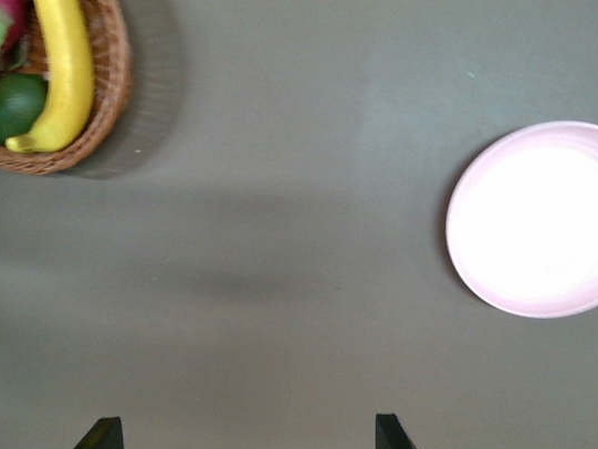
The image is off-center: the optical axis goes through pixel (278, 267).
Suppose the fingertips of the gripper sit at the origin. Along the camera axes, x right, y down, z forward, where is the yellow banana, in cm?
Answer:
(-21.5, -21.5, 28.0)
